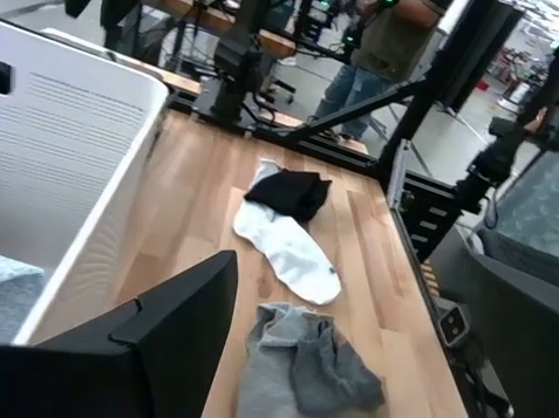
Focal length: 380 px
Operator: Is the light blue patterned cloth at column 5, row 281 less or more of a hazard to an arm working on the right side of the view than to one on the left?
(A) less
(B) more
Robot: A
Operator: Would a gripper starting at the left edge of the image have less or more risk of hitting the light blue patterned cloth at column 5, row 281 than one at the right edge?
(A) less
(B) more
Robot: B
